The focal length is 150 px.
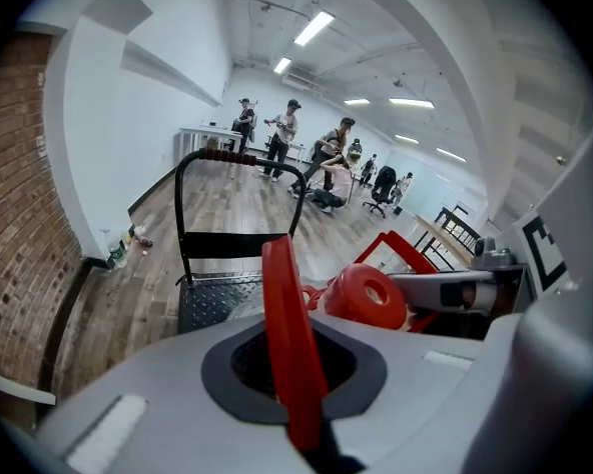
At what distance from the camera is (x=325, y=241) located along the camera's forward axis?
1760 mm

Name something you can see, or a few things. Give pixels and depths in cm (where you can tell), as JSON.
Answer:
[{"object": "red cap", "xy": [367, 296]}, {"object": "cart deck", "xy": [216, 298], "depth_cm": 67.9}]

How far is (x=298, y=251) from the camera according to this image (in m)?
1.45

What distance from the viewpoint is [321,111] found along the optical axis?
4.41 metres

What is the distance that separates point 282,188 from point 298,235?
1.40 m

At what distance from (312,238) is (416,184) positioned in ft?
18.27

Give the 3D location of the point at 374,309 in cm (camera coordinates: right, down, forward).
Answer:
(5.4, 5.0, 9.3)

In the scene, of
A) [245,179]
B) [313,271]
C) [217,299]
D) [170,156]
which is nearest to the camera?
[217,299]

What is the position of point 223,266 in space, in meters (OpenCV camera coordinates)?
(-0.530, 0.218, 1.024)

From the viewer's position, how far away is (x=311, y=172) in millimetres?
2542

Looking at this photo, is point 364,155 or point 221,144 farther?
point 364,155

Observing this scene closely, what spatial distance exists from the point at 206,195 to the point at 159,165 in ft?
2.63

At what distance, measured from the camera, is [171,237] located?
102.8 cm

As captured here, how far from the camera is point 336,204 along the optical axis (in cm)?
229.1

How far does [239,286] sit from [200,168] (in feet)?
8.67

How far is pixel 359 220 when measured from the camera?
2.71 m

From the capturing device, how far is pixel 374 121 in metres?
4.66

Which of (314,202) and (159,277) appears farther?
(314,202)
